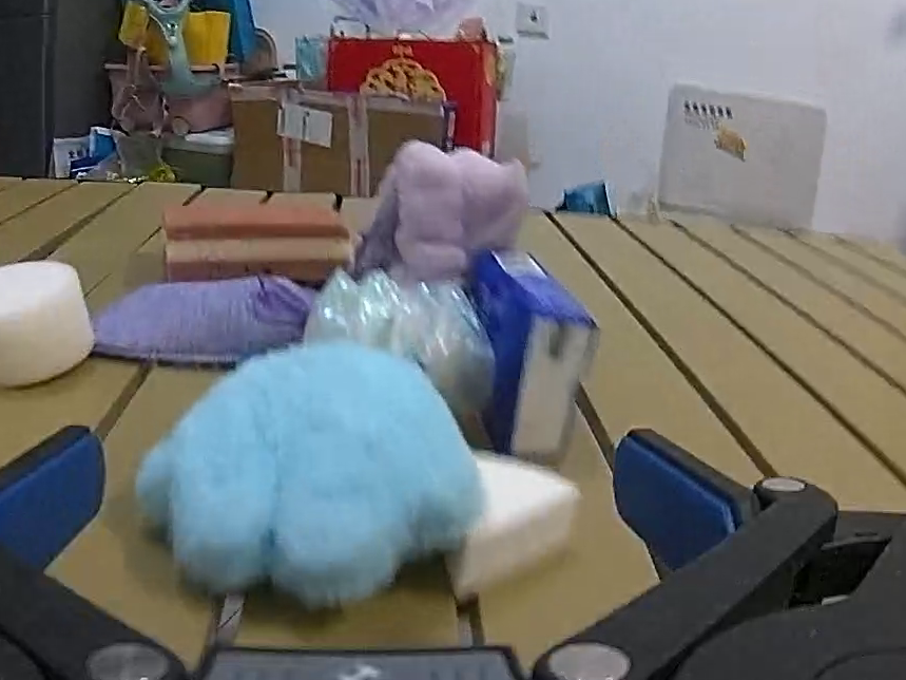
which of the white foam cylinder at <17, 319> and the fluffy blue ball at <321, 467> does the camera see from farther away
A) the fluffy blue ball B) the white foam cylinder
B
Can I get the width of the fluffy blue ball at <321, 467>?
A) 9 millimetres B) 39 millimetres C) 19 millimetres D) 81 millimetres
D
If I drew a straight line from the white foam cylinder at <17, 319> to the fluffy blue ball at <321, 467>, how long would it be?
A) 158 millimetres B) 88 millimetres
A
